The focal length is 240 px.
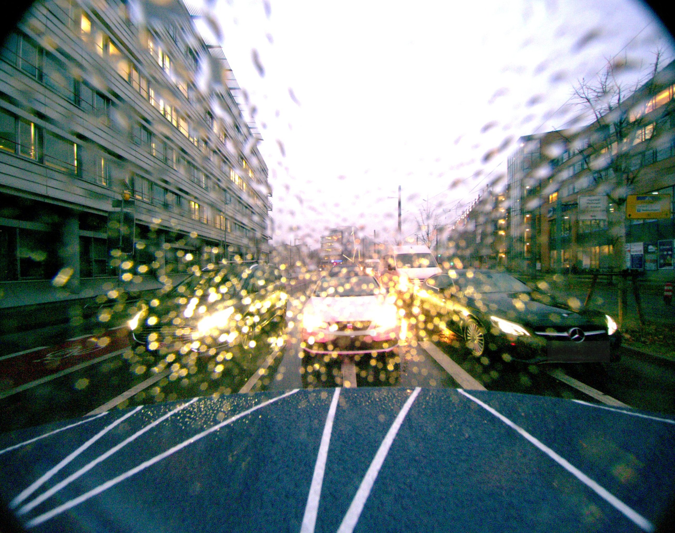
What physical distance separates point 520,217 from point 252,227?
55.7 m

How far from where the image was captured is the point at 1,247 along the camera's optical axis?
9370 mm

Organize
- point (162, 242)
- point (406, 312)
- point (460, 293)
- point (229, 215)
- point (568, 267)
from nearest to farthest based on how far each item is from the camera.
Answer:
point (460, 293) < point (406, 312) < point (162, 242) < point (229, 215) < point (568, 267)

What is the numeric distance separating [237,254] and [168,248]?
14770mm

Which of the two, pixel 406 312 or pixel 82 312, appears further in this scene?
pixel 82 312

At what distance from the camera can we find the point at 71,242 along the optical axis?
10930 millimetres

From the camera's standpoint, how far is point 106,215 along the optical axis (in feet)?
40.1

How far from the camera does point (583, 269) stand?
36.3m

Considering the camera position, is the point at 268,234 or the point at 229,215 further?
the point at 268,234

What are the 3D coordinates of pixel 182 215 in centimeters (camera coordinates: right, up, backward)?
(-1247, 425, -1892)

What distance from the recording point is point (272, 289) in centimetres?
653

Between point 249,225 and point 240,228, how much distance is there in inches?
128

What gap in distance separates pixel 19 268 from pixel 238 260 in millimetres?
24167

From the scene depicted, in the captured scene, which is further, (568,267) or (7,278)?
(568,267)

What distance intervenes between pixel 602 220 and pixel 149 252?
3636 cm

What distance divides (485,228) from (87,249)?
83.6 metres

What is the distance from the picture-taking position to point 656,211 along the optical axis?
2007 cm

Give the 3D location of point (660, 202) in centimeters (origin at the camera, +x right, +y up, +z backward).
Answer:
(2717, 562, -2005)

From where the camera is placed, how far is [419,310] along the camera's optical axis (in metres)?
6.56

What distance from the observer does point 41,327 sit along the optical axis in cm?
745

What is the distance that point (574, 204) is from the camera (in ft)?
67.6

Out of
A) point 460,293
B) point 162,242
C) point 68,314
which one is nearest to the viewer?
point 460,293

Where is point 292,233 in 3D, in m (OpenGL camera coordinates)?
(-9.27, 7.06, -47.47)
